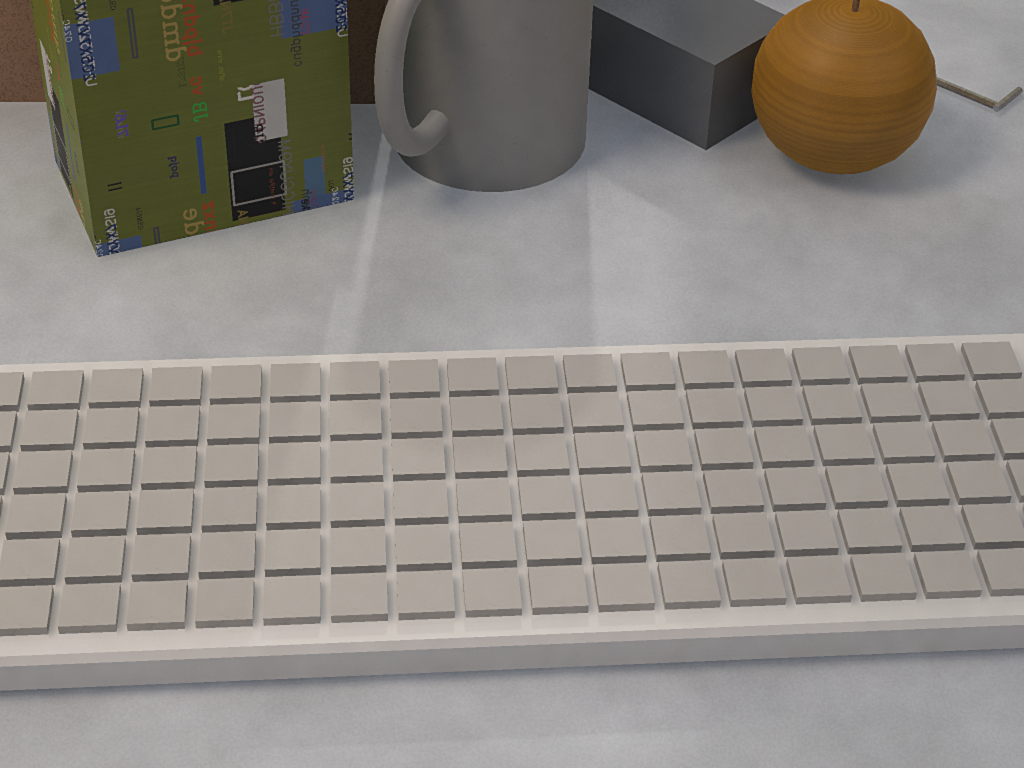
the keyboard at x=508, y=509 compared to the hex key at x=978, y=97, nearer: the keyboard
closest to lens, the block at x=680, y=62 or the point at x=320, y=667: the point at x=320, y=667
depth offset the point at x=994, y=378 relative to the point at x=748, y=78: -12.1 centimeters
